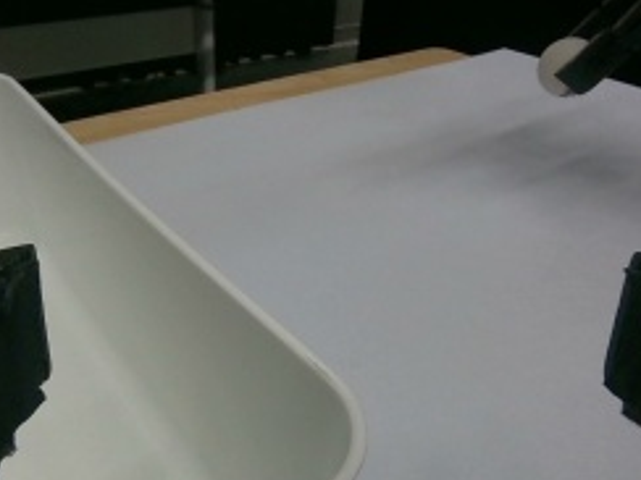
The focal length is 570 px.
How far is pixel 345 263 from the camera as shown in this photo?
1.072 ft

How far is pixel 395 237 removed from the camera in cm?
35.4

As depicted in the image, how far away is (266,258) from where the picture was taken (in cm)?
32.3

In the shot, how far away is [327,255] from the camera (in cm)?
33.2

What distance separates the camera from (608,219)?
0.394 metres

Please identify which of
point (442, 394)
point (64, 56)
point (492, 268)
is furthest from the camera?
point (64, 56)

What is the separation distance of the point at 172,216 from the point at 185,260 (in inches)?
7.88

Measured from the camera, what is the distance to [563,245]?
1.190 feet

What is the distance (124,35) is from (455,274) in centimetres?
177.0

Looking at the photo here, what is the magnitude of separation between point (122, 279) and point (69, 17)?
1932 millimetres

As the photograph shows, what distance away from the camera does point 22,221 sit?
11.94 inches

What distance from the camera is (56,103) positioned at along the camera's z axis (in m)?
2.016

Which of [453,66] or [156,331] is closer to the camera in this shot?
[156,331]

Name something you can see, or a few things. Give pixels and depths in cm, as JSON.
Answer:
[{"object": "bin", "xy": [151, 276], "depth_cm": 18.4}, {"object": "ball", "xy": [555, 64], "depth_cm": 40.5}]

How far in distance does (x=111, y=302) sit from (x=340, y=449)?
0.141 meters

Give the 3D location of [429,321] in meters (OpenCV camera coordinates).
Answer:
(0.054, 0.041, 0.292)

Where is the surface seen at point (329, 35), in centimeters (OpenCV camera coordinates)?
(3.8, -94.1, 263.6)

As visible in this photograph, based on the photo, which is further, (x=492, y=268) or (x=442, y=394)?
(x=492, y=268)
